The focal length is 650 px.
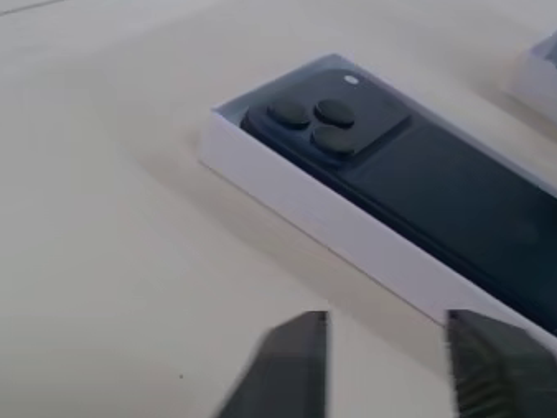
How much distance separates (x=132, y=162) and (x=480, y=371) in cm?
17.1

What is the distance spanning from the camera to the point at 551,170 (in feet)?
1.043

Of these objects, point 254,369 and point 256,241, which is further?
point 256,241

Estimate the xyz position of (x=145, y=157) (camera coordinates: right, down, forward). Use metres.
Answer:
(-0.046, -0.017, 0.233)

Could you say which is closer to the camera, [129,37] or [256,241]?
[256,241]

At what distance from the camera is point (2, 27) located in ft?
0.881

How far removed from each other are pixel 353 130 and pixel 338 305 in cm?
6.4

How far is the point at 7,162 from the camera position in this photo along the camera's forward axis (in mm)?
211

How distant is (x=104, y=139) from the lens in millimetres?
234

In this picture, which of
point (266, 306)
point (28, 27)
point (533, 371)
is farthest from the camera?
point (28, 27)

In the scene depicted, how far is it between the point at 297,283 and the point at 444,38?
250 mm

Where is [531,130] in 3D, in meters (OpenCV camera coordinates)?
(0.135, -0.042, 0.345)

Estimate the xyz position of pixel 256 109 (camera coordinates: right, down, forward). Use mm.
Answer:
(-7, -33, 225)

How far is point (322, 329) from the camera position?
0.284 ft

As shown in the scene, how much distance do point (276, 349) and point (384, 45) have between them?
0.312m

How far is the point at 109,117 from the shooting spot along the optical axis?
24.4 centimetres

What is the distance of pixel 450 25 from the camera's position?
0.420 metres

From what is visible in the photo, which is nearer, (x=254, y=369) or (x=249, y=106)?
(x=254, y=369)

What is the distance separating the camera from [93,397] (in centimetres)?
15.7

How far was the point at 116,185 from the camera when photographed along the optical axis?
0.715 ft

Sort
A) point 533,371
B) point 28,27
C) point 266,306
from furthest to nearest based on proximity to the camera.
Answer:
point 28,27
point 266,306
point 533,371

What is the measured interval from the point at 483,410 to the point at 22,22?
25.6 centimetres

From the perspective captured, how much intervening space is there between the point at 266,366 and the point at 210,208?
14.9 cm
